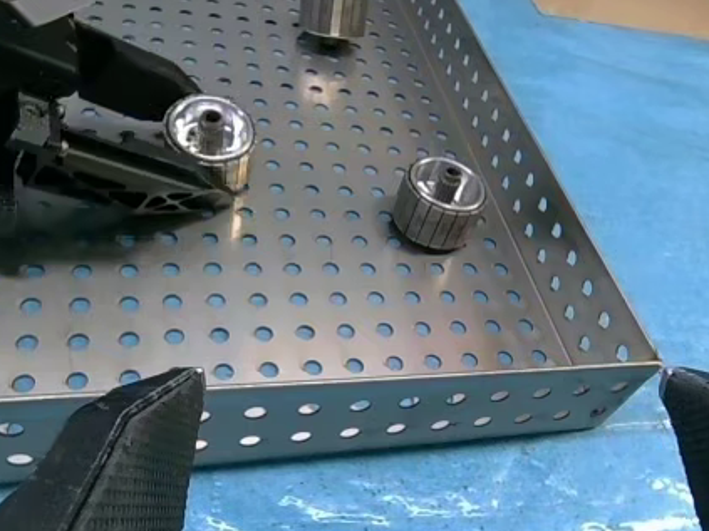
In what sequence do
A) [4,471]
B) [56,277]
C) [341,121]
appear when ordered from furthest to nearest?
[341,121] → [56,277] → [4,471]

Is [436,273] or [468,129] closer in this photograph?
[436,273]

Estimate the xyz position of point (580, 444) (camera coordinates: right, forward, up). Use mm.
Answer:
(80, 228, -63)

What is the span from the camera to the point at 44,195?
242 mm

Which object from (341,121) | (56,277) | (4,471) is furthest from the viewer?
(341,121)

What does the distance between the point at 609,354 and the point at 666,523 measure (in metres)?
0.060

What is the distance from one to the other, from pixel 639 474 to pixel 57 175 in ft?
0.721

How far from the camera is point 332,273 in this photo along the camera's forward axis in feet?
0.843

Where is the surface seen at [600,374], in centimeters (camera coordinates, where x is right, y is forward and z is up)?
(7.6, 20.2, -3.4)

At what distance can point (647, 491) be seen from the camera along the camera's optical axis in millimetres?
222

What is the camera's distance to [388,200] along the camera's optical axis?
29.3cm

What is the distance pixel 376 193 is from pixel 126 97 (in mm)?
110

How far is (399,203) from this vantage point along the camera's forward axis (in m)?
0.272

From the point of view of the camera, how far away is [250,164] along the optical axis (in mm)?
289

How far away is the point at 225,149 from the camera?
257 mm

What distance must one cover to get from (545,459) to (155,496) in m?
0.171

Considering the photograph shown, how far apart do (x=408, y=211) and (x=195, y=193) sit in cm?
8.3

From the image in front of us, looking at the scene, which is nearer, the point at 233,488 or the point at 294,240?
the point at 233,488

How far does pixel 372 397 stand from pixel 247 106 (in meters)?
0.185

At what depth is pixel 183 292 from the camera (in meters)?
0.232

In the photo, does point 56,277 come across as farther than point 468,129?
No

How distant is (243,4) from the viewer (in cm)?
38.3

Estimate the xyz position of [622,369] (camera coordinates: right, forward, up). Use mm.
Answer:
(84, 203, -32)
